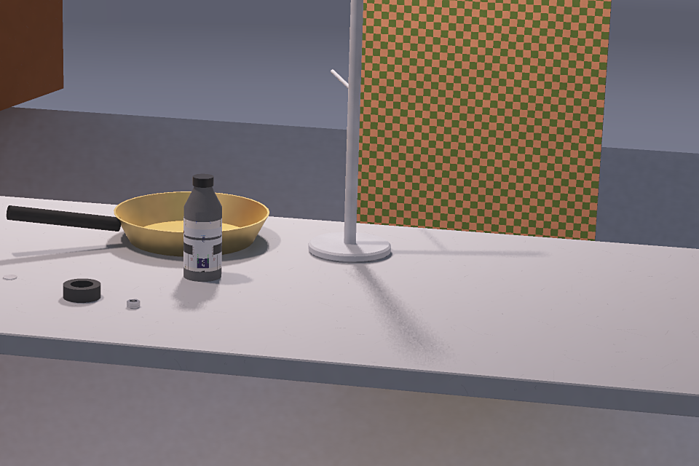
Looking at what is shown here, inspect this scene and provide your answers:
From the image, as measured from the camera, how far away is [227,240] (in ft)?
9.068

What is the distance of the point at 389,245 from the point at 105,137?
14.082ft

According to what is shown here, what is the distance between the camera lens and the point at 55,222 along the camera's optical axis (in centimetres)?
275.5

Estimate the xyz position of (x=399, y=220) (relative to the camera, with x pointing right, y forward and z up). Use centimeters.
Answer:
(12.7, 470.3, 3.1)

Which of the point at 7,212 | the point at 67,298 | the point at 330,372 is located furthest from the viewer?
the point at 7,212

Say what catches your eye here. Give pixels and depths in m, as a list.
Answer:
- bottle [202, 231]: 2.628 m

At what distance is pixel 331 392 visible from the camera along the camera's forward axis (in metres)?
4.446

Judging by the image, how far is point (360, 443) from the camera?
163.13 inches

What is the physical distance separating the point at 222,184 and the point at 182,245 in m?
3.606

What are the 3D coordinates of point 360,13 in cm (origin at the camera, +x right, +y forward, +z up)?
(1.6, 271.0, 32.3)

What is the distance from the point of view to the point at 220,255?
8.717 ft

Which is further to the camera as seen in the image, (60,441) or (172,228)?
(60,441)

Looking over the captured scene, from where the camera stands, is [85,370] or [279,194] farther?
[279,194]

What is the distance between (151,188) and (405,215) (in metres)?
1.776

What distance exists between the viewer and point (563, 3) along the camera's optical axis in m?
4.483

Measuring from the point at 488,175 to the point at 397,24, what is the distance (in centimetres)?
44.3

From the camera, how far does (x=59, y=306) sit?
2524 millimetres

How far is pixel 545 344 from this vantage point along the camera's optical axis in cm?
242.8
